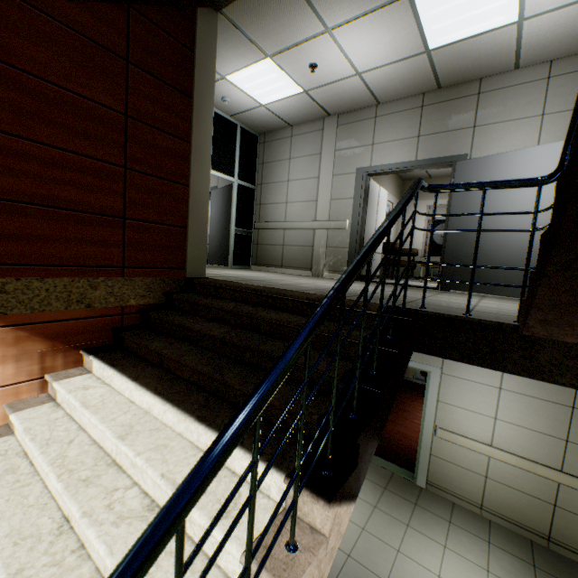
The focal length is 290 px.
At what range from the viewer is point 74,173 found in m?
2.58

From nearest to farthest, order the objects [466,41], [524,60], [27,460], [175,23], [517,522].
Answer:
[27,460], [175,23], [466,41], [524,60], [517,522]

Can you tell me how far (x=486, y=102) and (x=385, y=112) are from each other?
1583 millimetres

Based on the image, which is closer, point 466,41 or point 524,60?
point 466,41

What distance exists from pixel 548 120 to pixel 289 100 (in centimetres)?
406

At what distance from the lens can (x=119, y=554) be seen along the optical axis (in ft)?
4.22

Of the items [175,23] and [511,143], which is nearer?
[175,23]

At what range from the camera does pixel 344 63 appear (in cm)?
433

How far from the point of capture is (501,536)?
14.0 ft

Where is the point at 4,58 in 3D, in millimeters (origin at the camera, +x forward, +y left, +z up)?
(2156, 2119, 1722)

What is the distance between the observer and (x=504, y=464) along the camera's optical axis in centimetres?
444

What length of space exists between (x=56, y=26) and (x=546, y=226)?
400cm

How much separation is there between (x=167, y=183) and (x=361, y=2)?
3032 mm

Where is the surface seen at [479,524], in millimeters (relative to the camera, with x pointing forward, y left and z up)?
(4453, -2929, -3625)

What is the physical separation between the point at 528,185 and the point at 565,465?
14.5 ft

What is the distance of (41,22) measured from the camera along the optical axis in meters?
2.29

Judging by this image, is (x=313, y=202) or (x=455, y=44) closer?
(x=455, y=44)

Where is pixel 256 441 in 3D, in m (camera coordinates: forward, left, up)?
(0.92, 0.10, -0.48)

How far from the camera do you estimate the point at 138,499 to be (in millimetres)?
1575

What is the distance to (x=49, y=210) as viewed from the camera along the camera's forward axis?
2471mm

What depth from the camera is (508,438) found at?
4.40 metres

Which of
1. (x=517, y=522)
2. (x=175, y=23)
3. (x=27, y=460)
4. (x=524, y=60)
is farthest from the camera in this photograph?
(x=517, y=522)

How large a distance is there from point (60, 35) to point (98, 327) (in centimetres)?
253
